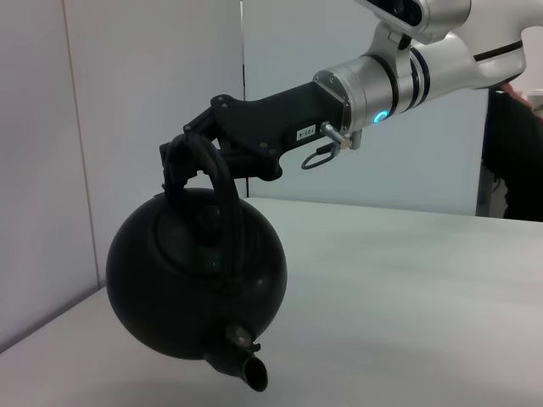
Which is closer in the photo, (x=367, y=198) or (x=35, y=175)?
(x=35, y=175)

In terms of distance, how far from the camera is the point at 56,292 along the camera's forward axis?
0.564 meters

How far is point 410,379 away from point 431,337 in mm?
75

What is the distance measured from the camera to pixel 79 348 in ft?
1.630

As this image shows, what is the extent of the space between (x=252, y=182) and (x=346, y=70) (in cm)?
58.4

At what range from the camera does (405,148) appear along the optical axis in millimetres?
861

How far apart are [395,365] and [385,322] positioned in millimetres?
75

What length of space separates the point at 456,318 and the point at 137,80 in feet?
1.526

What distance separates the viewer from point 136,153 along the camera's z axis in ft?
2.185

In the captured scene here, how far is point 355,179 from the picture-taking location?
908 millimetres

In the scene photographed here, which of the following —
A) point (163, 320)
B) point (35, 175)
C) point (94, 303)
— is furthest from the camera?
point (94, 303)

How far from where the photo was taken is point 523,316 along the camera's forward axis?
52.9 centimetres

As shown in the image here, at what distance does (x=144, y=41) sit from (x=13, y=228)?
0.293 meters

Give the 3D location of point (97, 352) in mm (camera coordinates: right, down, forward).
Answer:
(-157, 138, 488)

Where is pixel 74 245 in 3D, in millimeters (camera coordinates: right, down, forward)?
(-214, 45, 582)

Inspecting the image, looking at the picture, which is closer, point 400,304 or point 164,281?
point 164,281

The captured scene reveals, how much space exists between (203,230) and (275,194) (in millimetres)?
632

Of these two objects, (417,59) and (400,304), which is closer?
(417,59)

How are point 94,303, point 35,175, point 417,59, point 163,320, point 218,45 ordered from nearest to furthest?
point 163,320 → point 417,59 → point 35,175 → point 94,303 → point 218,45

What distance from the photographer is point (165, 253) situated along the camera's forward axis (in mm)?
337

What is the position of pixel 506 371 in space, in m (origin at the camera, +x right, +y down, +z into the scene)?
(0.204, 0.141, 0.441)

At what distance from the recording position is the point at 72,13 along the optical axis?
546mm

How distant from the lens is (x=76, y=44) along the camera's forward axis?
55.5 centimetres
